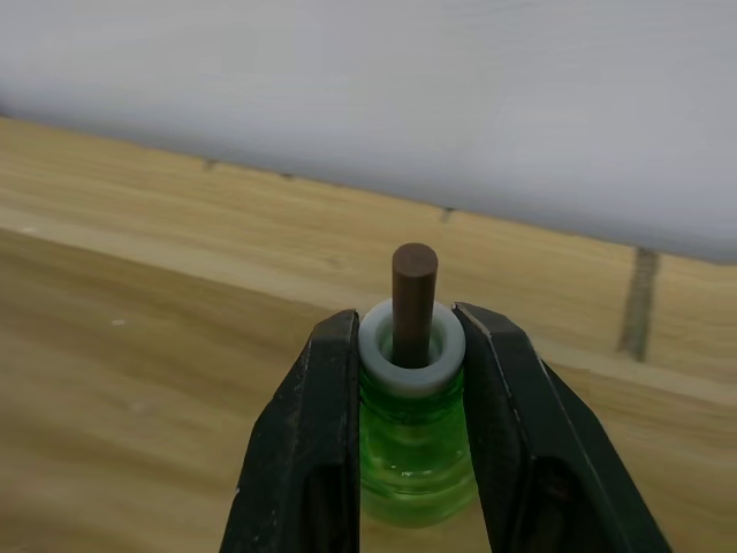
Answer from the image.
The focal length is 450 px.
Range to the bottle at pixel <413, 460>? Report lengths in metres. 0.093 m from the camera.
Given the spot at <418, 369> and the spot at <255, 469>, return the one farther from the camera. The spot at <418, 369> sits farther back.
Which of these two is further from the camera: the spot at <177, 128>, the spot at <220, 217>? The farther one is the spot at <177, 128>.
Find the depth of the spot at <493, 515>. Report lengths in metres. I'd say 0.072 m.
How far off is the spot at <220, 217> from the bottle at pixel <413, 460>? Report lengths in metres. I get 0.151 m.
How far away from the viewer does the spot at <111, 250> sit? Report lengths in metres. Maybe 0.197 m.
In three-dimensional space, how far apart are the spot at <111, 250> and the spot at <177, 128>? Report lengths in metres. They're about 0.110 m apart.
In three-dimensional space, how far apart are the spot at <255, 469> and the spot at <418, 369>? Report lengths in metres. ~0.033 m
